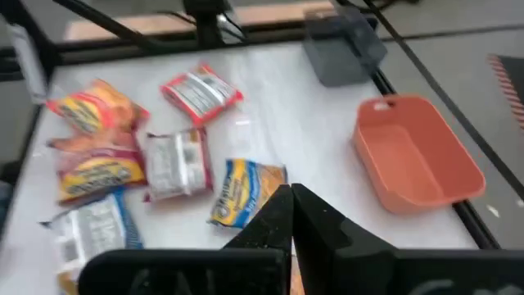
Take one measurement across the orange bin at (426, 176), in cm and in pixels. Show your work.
Actual size ≈ 15.1 cm
Edge pixels: (369, 173), (454, 133)
Size in the image = √((454 − 369)² + (173 − 133)²) = 94 px
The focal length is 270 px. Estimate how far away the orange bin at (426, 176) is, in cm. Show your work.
Depth = focal length × actual size / size in the image = 270 × 15.1 / 94 = 43.4 cm
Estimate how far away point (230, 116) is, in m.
0.537
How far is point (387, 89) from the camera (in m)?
0.578
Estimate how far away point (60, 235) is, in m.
0.362
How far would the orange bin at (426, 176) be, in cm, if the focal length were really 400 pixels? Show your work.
Depth = focal length × actual size / size in the image = 400 × 15.1 / 94 = 64.3 cm
